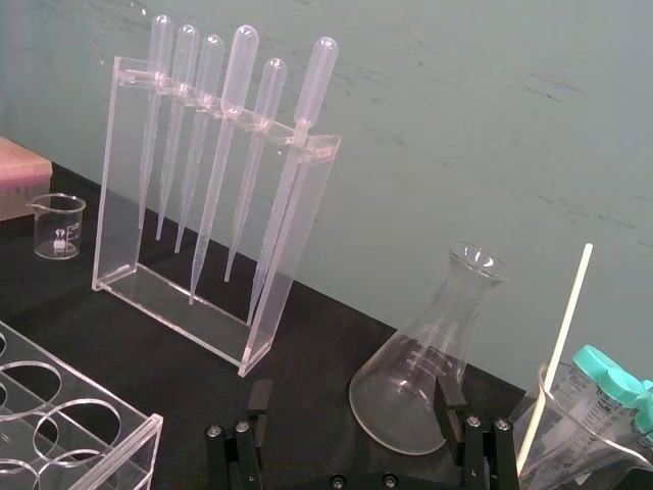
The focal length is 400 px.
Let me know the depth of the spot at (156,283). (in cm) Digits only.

36.8

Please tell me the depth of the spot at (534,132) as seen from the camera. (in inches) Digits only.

22.1

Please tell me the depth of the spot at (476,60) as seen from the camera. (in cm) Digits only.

55.6

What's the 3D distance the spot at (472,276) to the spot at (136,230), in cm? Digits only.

27.7

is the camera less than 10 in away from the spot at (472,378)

no

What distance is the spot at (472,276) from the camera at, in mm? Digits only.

251

